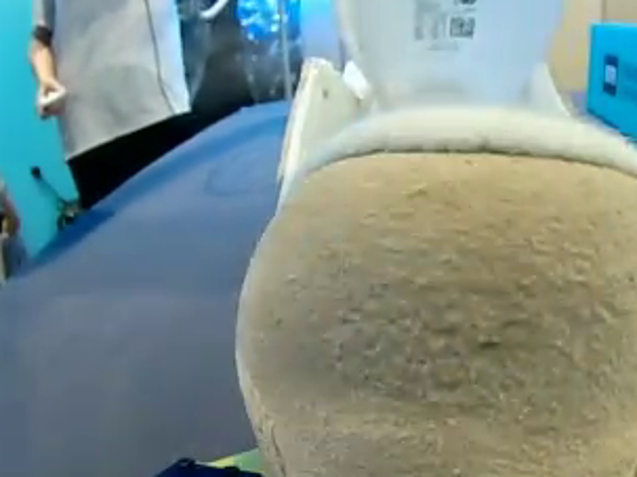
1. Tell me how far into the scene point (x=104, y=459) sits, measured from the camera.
~16.0 centimeters
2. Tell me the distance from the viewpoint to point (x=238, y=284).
~26.4 centimeters
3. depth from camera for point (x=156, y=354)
~21.9 centimeters
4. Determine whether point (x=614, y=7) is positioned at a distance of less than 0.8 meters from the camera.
no
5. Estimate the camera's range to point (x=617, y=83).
~43.7 centimeters
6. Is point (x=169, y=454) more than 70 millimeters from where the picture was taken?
yes
